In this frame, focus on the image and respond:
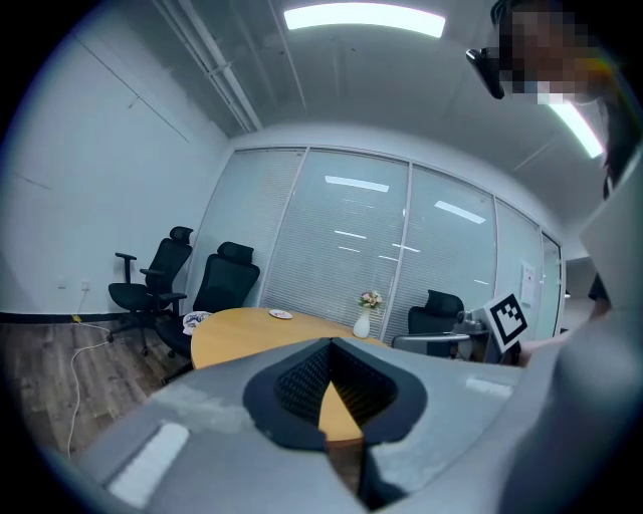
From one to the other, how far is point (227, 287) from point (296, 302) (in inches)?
23.82

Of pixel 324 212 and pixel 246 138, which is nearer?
pixel 324 212

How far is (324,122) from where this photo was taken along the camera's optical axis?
1441mm

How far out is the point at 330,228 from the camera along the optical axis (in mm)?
1268

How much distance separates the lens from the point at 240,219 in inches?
55.51

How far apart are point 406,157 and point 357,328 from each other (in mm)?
1647

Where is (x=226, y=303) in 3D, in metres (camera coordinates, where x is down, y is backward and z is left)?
(0.368, -1.099, 0.802)

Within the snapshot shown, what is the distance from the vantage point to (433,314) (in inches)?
35.40

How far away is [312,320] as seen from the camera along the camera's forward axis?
3.341 ft

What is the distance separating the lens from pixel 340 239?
124.3cm

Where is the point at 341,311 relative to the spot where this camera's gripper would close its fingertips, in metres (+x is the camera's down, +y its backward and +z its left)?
(0.367, -1.057, -0.130)

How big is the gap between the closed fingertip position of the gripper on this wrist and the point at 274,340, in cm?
60.1

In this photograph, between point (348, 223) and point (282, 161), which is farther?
point (282, 161)

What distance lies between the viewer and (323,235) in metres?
1.27

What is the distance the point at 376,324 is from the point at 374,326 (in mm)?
22

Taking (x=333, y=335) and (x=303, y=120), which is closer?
(x=333, y=335)

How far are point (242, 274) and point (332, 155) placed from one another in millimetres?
1443

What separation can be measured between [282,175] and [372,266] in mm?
1254

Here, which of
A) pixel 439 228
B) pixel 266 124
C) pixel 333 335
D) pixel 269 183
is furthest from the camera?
pixel 266 124

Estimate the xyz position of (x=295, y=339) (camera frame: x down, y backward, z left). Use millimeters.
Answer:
(379, -656, 131)

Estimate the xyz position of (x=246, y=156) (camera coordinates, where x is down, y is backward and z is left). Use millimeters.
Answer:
(-1280, -1540, 953)

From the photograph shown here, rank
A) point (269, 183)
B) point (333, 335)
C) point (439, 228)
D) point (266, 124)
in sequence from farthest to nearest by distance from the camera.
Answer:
1. point (266, 124)
2. point (269, 183)
3. point (439, 228)
4. point (333, 335)

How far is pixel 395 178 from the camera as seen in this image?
124.0cm

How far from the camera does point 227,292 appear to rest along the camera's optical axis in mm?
1127

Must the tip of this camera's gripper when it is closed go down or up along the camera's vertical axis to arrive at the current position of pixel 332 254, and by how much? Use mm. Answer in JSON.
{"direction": "up", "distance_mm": 93}

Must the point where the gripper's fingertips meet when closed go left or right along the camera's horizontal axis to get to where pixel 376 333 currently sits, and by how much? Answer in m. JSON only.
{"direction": "right", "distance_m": 0.406}

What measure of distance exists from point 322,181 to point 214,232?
126.8cm
